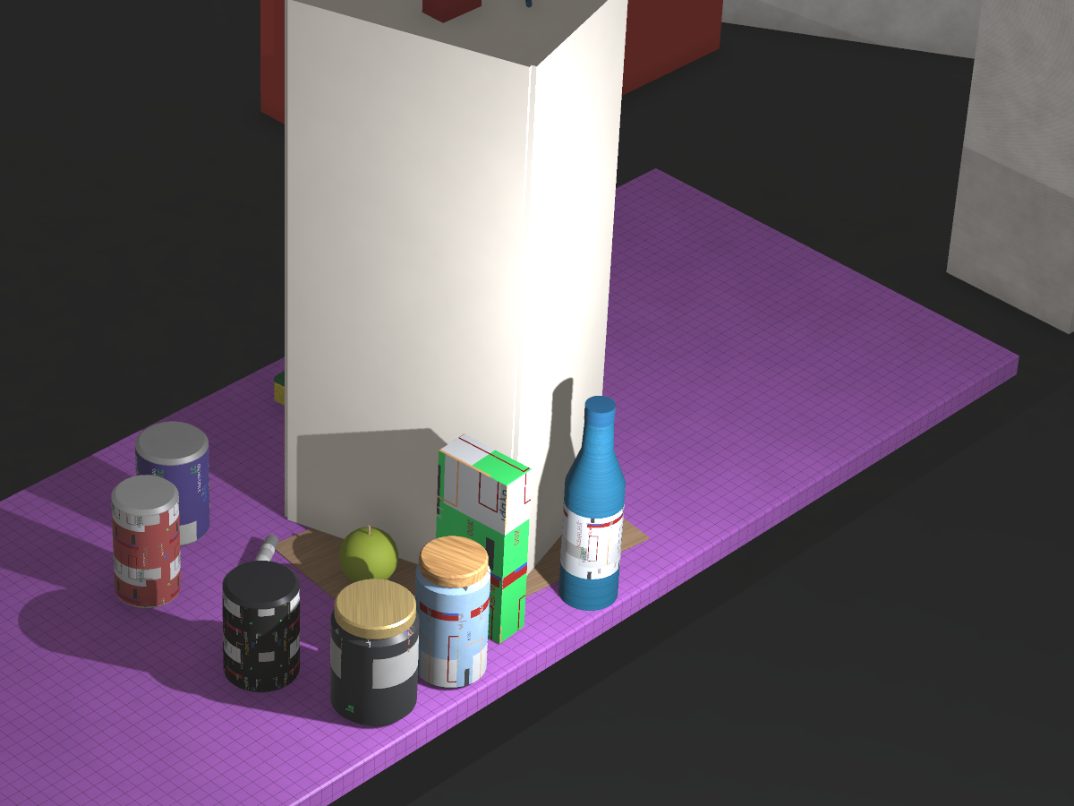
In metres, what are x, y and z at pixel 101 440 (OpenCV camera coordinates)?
(-0.614, 0.052, 4.726)

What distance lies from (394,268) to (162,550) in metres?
0.365

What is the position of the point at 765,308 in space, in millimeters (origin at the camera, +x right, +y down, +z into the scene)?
(262, -108, 3835)

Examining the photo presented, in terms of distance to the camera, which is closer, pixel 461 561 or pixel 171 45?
pixel 461 561

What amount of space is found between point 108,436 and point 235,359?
263 mm

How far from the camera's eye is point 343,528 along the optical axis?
3.433 meters

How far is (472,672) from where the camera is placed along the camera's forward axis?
127.63 inches

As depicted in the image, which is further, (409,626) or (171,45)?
(171,45)

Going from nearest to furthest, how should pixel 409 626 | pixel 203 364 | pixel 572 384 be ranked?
pixel 409 626 → pixel 572 384 → pixel 203 364

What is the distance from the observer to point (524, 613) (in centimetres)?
332.2

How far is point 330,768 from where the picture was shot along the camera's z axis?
3.147 metres

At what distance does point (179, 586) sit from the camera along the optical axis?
334.6 centimetres

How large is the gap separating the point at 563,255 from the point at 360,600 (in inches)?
15.23

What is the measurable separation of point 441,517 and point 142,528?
292 millimetres

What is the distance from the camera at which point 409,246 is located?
3.203 meters

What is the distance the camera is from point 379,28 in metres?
3.088

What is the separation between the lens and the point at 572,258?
10.684 ft
